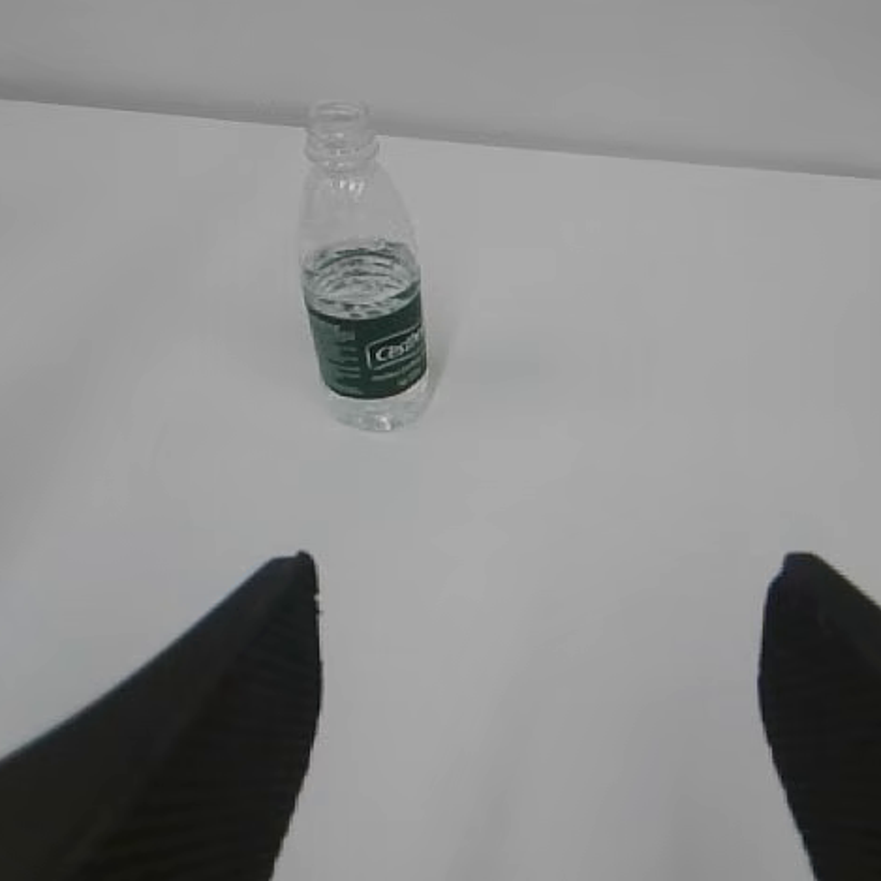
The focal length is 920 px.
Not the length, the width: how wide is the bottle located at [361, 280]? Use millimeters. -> 56 millimeters
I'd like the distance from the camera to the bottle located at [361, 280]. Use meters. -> 0.450 meters
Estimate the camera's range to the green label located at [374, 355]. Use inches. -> 18.6 inches
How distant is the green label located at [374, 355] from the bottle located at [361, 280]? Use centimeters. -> 4.2 centimeters
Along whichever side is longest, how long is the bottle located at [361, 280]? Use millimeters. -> 174 millimeters
